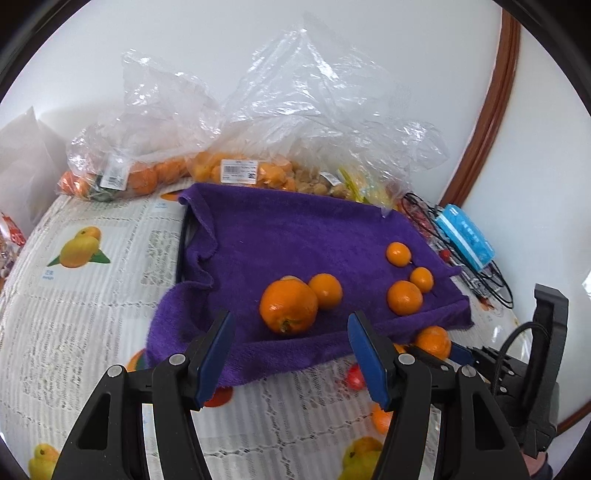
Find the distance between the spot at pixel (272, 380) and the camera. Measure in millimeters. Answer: 151 millimeters
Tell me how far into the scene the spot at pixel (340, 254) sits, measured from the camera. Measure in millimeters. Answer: 280 millimeters
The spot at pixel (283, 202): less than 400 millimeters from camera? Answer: yep
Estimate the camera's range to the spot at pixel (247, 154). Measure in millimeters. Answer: 304 millimeters
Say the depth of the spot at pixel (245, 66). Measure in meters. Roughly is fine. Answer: 0.29 meters
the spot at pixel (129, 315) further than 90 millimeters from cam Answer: yep
